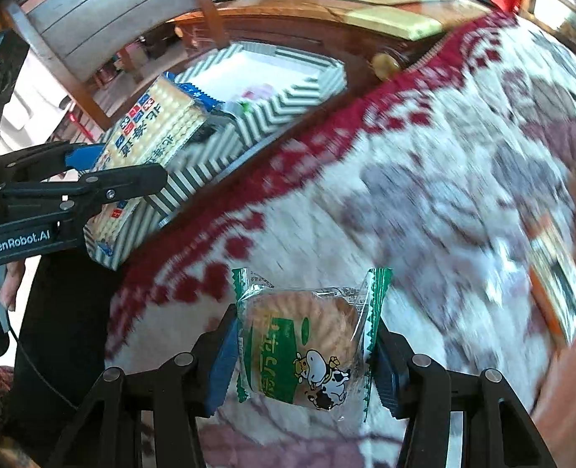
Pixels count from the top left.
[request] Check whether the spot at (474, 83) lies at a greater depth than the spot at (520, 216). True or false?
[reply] true
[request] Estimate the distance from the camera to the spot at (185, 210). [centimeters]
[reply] 23.9 centimeters
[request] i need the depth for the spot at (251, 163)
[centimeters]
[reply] 25.9 centimeters
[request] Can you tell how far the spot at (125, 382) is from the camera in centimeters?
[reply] 6.1 centimeters
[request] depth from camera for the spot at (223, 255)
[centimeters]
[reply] 21.5 centimeters
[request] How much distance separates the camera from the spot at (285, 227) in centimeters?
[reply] 21.2 centimeters
